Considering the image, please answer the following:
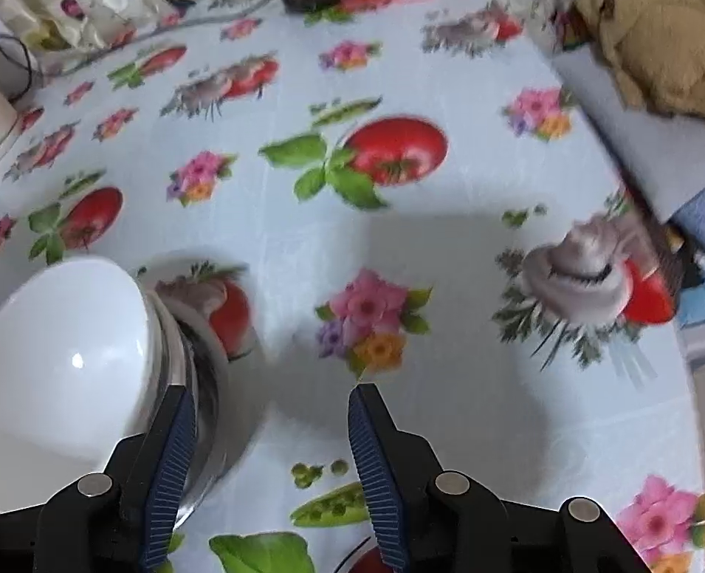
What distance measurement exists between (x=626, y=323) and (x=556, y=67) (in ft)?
1.600

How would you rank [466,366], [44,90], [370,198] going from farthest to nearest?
1. [44,90]
2. [370,198]
3. [466,366]

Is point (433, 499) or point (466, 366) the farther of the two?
point (466, 366)

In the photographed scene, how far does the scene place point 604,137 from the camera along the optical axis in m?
0.494

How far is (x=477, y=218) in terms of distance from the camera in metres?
0.240

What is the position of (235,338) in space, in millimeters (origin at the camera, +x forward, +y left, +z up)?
(233, 61, -28)

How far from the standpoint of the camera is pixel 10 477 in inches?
5.00

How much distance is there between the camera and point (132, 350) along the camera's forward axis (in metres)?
0.160

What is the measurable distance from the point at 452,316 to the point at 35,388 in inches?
7.62

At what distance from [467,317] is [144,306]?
0.471ft

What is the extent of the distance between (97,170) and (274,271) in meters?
0.235

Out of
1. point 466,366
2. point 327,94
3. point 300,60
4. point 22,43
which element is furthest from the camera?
point 22,43

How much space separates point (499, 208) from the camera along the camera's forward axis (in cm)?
24.0

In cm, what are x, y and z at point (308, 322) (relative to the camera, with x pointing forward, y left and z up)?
(22.9, 2.2, -1.8)

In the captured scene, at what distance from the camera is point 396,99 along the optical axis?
1.014ft

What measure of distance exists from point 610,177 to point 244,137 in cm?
25.6

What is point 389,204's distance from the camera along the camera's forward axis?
258 mm

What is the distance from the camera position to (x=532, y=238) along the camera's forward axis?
225 mm

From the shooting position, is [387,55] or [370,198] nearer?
[370,198]

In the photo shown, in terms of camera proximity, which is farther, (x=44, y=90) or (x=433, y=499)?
(x=44, y=90)

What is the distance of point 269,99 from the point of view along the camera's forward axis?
1.134 ft

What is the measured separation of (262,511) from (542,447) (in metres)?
0.125

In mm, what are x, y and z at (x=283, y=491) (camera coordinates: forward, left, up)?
(186, 28, -91)
